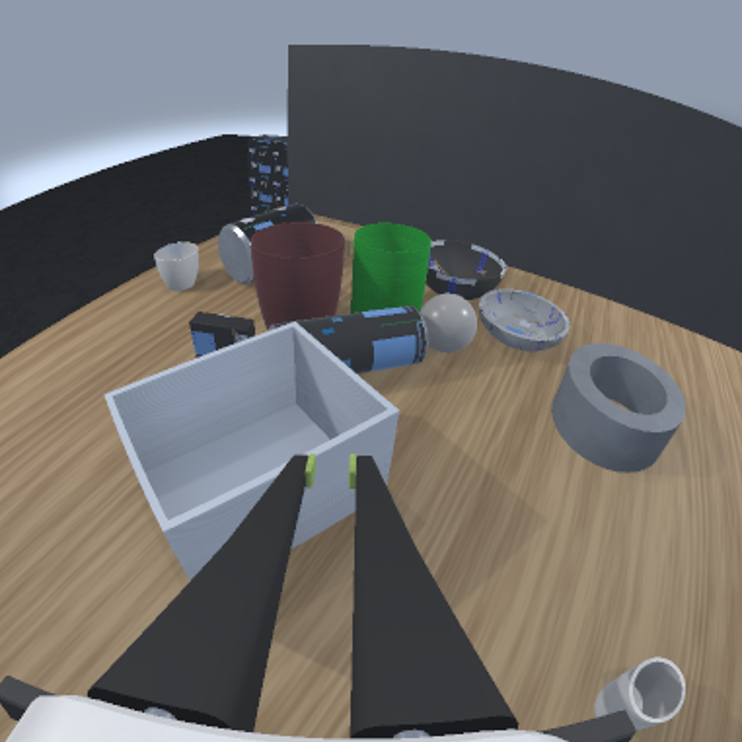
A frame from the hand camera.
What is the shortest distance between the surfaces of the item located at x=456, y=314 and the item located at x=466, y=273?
Roughly 4.3 cm.
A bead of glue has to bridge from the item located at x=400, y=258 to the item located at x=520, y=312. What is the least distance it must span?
Roughly 6.0 cm.
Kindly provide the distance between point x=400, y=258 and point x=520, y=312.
Roughly 18.2 cm.
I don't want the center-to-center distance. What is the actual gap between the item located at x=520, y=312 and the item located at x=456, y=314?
Roughly 1.6 cm.
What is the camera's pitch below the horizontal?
Roughly 39 deg.
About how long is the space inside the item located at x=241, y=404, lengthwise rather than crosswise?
Roughly 13.3 cm.
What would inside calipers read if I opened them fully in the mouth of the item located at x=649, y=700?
Roughly 3.3 cm.
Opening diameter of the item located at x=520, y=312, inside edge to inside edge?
Roughly 9.1 cm.
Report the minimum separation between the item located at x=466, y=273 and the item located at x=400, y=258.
Roughly 0.8 cm.
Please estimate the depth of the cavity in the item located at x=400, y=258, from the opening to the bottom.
Roughly 9.1 cm.
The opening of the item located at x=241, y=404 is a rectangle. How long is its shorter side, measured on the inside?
Roughly 10.1 cm.
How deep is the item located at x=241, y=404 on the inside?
Roughly 7.5 cm.
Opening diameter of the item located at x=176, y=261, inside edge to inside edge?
Roughly 5.1 cm.
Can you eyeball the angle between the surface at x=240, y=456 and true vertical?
Roughly 90 deg.
